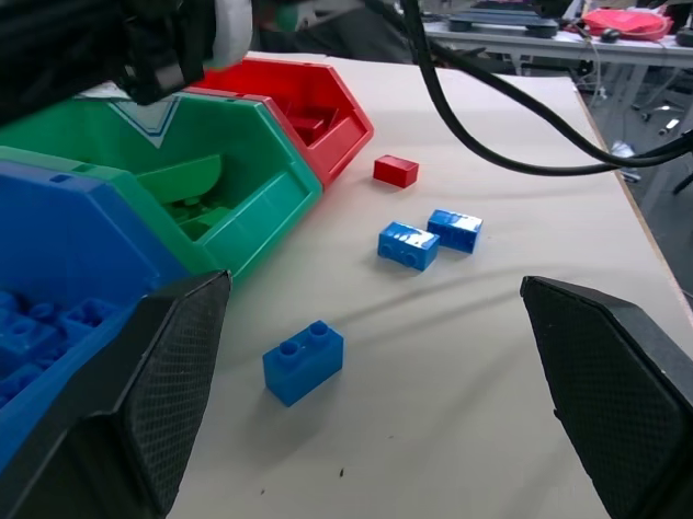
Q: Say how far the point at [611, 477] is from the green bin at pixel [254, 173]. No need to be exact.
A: 23 centimeters
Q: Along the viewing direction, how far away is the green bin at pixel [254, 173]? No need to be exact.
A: 26 centimeters
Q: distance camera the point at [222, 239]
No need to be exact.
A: 19 centimeters
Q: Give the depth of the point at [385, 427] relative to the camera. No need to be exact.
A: 16 centimeters
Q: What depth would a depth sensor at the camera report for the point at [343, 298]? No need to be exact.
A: 23 centimeters
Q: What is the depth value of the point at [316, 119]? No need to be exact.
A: 32 centimeters
